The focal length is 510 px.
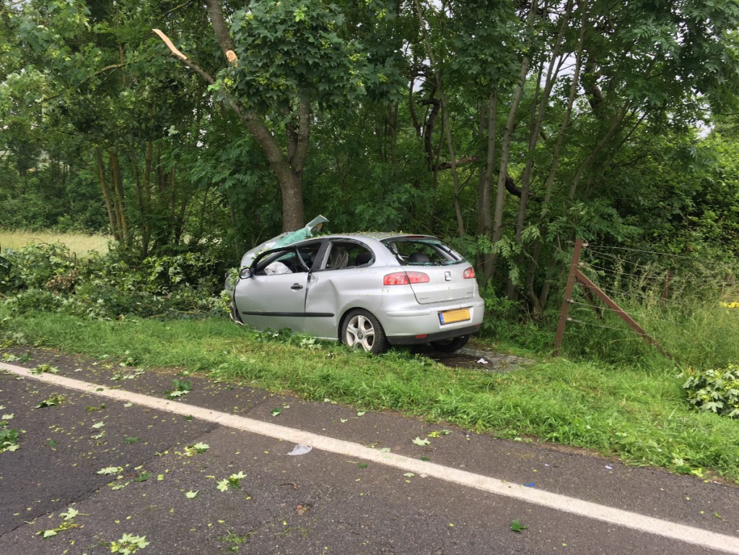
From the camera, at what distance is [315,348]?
6.18 m

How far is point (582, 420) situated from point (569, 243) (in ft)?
14.7

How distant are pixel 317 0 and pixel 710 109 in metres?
5.96

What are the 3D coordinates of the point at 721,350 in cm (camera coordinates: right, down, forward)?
(362, 75, 529)

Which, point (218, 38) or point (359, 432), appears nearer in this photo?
point (359, 432)

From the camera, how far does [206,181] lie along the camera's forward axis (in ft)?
31.3

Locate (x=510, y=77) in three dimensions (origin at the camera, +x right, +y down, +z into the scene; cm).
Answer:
(199, -281, 723)

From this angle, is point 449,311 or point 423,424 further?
point 449,311

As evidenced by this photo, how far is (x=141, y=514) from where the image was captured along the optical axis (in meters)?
2.83

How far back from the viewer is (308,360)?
5.55 metres

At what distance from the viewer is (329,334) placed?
6367mm

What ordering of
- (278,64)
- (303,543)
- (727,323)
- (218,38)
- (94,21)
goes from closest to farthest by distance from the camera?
(303,543) < (727,323) < (278,64) < (218,38) < (94,21)

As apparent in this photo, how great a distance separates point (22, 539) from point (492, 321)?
249 inches

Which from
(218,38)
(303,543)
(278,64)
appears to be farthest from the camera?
(218,38)

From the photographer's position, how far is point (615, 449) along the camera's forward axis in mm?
3527

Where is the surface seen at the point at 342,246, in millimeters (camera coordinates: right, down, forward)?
(-353, -409, 6695)

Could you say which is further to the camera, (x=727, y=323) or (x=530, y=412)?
(x=727, y=323)

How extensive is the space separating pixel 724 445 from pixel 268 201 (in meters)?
8.41

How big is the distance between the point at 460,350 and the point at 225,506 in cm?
444

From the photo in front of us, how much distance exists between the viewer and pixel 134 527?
8.90 feet

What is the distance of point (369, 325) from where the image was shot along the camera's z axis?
595 cm

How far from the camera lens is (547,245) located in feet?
27.3

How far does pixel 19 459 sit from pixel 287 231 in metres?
6.10
